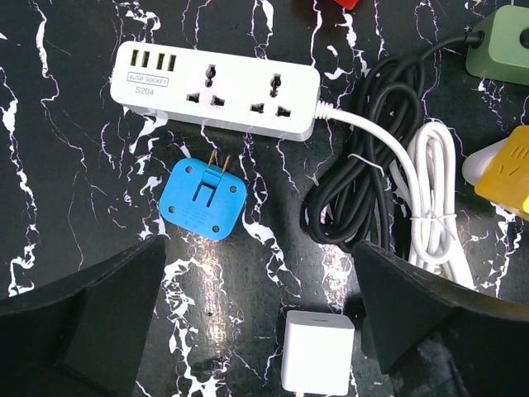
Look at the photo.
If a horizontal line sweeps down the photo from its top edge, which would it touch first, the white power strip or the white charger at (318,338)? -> The white power strip.
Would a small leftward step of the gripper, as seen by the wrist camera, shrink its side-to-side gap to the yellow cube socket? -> No.
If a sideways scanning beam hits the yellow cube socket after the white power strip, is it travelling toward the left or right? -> Right.
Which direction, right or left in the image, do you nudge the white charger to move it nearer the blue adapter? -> Left.
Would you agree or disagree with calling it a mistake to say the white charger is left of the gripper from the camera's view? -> Agree.
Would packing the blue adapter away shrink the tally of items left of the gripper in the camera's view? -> Yes.
